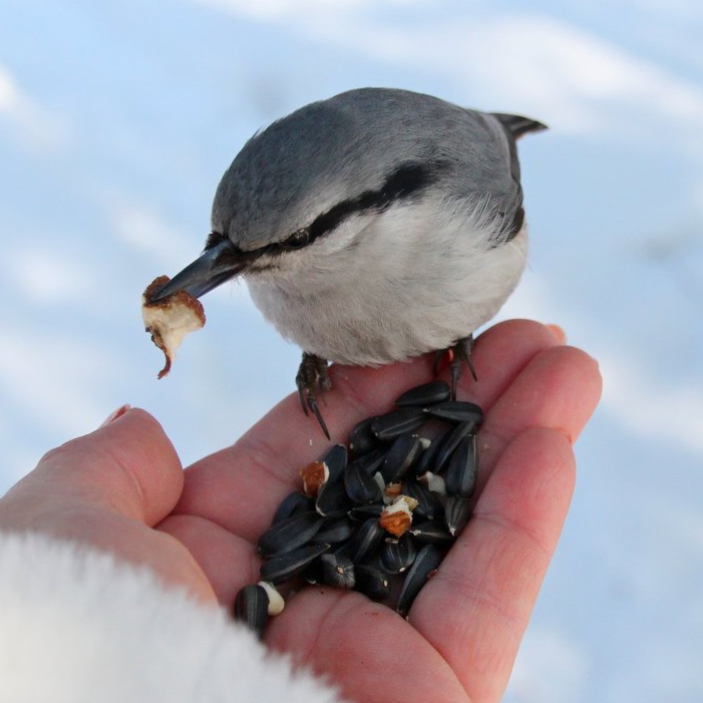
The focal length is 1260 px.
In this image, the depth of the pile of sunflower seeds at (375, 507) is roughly 8.6 in.
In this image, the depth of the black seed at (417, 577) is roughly 8.1 in.
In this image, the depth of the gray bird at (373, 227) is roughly 8.3 in.
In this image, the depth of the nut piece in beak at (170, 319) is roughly 8.3 in.
